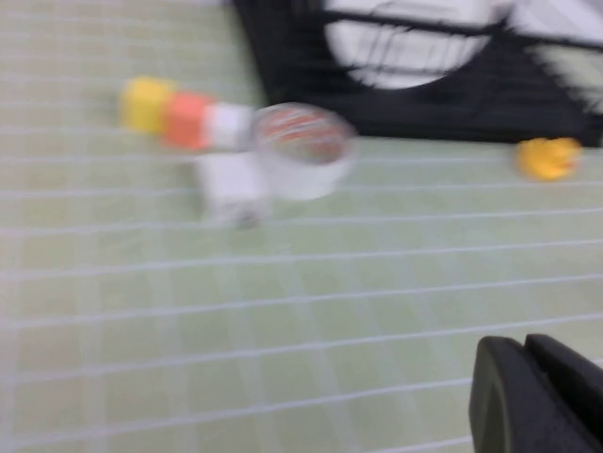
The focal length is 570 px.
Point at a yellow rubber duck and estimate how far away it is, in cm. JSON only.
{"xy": [545, 159], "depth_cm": 59.2}
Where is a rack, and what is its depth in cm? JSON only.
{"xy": [510, 96], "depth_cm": 69.5}
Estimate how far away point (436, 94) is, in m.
0.658
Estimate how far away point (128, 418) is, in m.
0.333
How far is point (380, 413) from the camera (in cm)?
36.9
